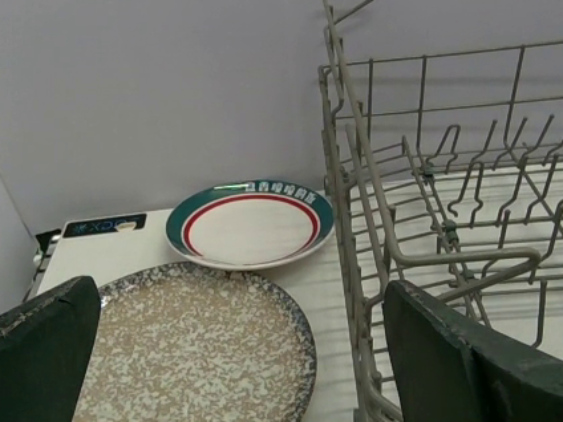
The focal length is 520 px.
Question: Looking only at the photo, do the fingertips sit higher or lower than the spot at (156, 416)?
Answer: Higher.

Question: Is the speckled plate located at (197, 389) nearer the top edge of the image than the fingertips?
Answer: No.

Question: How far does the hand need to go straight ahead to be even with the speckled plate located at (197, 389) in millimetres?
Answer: 102 mm.

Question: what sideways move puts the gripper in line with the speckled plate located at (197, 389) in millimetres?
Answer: 48 mm to the left.

